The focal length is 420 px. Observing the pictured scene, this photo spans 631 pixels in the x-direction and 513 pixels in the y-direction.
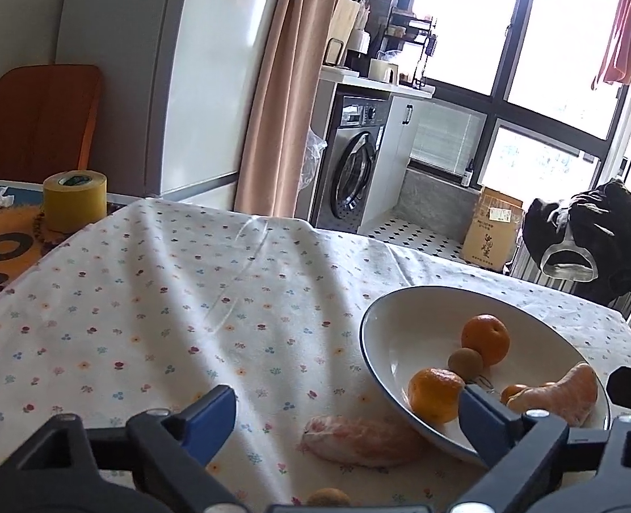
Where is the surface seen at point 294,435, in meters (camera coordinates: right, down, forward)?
(-0.014, 0.108, 0.240)

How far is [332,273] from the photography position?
0.42 m

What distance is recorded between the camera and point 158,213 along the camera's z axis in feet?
1.64

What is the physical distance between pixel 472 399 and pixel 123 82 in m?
1.05

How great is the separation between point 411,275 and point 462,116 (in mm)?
2549

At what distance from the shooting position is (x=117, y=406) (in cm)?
22.8

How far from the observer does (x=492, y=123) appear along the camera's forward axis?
2.54 m

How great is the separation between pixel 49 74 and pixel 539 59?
8.684ft

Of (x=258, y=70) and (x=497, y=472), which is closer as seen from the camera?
(x=497, y=472)

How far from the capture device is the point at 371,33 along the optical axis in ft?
8.48

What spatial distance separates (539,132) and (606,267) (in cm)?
173.8

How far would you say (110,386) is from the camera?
24.2cm

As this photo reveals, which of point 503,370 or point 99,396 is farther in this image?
point 503,370

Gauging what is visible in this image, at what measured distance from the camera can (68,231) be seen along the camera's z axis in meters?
0.42

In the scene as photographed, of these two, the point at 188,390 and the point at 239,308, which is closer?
the point at 188,390

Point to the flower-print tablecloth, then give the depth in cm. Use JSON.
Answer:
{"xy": [126, 321], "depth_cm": 30.4}

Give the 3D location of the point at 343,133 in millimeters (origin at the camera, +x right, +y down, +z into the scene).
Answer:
(112, -516, 1721)

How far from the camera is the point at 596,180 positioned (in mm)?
2272
